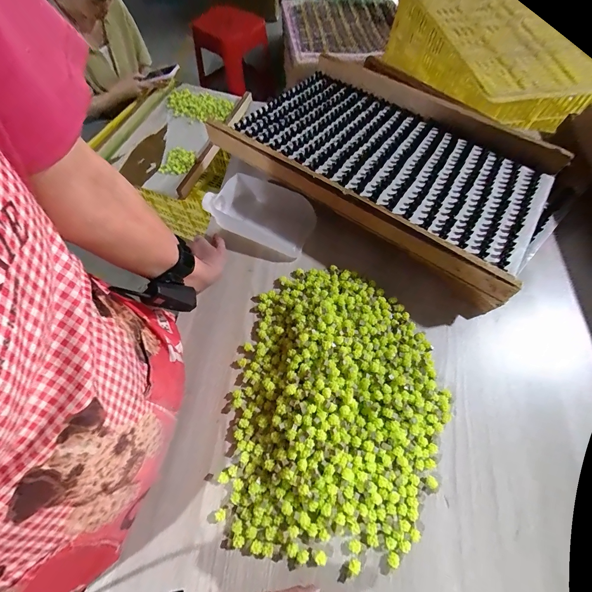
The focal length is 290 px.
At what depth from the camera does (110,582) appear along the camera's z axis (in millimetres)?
332

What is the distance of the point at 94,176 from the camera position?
0.253 metres

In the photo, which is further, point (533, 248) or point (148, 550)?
point (533, 248)

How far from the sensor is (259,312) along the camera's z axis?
48.1 centimetres

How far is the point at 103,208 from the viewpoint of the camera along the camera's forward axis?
27.3 cm

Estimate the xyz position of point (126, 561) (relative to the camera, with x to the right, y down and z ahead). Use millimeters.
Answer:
(-199, 312, 342)

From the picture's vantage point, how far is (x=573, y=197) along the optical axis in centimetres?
55.2

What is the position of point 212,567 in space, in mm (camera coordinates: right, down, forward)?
(-98, 320, 342)

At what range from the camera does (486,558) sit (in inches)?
13.89

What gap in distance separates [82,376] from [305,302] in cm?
30.9

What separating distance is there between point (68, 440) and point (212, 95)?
49.35 inches

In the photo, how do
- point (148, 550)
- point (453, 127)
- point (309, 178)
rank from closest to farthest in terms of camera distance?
point (148, 550), point (309, 178), point (453, 127)

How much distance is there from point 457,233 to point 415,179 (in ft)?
0.443

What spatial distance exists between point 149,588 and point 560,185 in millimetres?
942

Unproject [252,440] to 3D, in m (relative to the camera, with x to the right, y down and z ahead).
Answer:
(-0.059, 0.196, 0.396)

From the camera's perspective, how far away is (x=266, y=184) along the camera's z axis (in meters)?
0.538

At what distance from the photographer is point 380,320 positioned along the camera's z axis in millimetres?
470

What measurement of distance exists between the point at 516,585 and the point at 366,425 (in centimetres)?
23.8

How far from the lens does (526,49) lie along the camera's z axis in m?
0.587

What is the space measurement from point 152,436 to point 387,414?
0.973 ft

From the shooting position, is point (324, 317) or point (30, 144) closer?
point (30, 144)

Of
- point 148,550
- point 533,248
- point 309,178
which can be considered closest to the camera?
point 148,550

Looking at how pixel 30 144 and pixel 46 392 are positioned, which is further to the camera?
pixel 46 392
